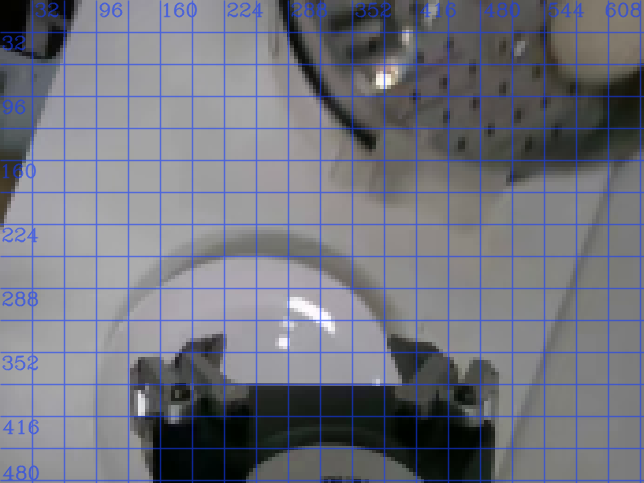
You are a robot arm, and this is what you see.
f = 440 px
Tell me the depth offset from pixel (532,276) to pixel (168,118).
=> Estimated -8.2 centimeters.
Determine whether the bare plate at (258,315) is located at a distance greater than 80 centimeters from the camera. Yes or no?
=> No.
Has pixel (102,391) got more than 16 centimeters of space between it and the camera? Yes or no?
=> Yes.
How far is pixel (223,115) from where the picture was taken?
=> Somewhere near 43.3 centimeters.
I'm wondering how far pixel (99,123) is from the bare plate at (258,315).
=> Approximately 24.7 centimeters.
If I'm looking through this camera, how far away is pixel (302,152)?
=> About 45.0 centimeters from the camera.
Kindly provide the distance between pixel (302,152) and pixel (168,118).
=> About 13.8 centimeters, straight-line.
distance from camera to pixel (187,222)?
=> 43.0 centimeters from the camera.
